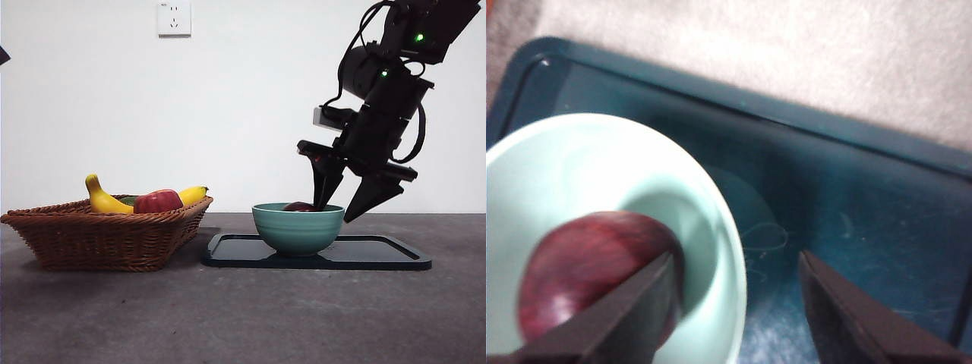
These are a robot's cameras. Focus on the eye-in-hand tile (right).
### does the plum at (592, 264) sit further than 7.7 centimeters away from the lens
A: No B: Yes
B

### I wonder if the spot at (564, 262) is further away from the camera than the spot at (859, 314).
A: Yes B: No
A

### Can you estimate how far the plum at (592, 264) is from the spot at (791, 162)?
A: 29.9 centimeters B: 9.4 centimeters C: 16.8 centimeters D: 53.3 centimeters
B

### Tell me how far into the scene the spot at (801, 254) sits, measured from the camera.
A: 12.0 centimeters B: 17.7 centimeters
A

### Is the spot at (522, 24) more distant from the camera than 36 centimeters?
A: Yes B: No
B

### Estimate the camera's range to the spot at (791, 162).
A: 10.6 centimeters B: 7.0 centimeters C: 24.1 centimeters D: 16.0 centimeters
D

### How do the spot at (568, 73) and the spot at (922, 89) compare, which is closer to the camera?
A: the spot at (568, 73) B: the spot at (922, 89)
B

